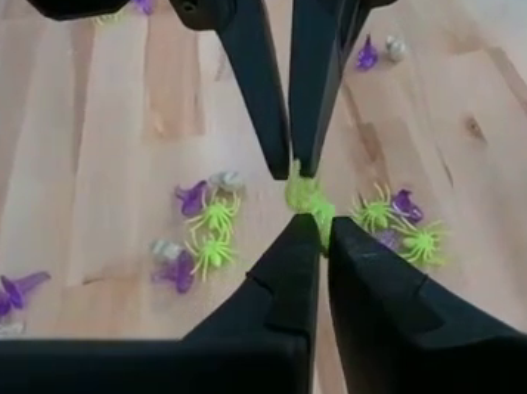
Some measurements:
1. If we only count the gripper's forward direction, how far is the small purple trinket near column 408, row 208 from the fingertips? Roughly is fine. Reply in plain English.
Depth-wise, along the approach, the small purple trinket near column 408, row 208 lies in front of the fingers by 151 millimeters.
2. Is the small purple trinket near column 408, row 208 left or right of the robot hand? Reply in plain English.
To center on the small purple trinket near column 408, row 208, the arm must translate right.
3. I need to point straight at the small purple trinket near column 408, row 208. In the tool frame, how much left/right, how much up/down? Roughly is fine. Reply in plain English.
The sideways and vertical offset from the gripper's axis to the small purple trinket near column 408, row 208 is 59 millimeters to the right and 65 millimeters down.
